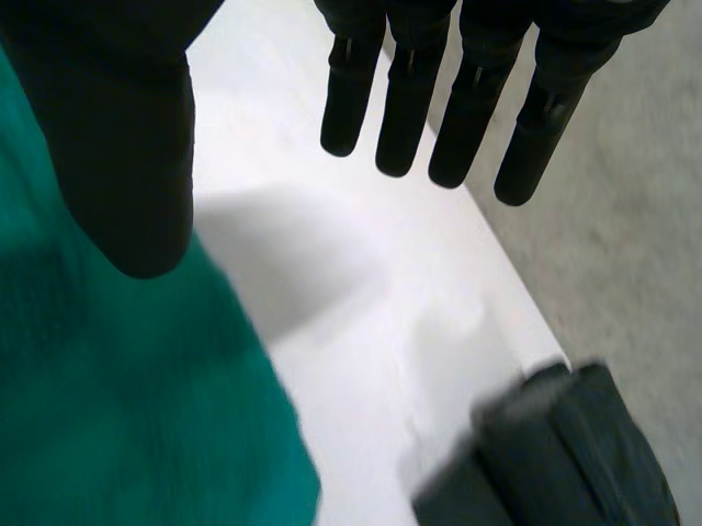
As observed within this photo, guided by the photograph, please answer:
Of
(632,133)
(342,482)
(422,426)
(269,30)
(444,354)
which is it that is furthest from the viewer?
(632,133)

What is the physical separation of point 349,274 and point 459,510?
0.16 m

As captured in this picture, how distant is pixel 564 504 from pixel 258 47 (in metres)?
0.41

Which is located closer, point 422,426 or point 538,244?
point 422,426

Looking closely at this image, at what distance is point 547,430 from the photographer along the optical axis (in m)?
0.25

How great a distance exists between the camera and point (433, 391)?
30.5 cm

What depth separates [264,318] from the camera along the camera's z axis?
0.763 ft

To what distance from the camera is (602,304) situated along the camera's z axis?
55.8cm

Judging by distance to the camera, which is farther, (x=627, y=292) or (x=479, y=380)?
(x=627, y=292)

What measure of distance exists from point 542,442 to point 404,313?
0.406 feet

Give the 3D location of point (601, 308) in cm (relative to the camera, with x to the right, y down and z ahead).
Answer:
(33.2, 6.4, 56.0)

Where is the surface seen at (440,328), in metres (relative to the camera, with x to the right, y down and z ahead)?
(0.077, 0.057, 0.355)

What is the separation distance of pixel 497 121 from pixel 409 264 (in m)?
0.31

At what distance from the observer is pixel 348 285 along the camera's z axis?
296 millimetres

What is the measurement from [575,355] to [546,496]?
407 millimetres

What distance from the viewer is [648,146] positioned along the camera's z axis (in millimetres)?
488

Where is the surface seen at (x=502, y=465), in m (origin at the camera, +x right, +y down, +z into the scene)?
(0.092, 0.121, 0.253)

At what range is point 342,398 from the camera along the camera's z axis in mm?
242

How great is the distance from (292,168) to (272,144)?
0.074ft

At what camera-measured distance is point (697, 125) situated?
0.46 meters

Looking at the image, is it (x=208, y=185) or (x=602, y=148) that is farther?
(x=602, y=148)

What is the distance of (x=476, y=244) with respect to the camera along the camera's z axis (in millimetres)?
518

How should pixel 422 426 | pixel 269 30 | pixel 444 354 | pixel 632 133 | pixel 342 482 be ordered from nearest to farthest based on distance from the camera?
1. pixel 342 482
2. pixel 422 426
3. pixel 444 354
4. pixel 269 30
5. pixel 632 133
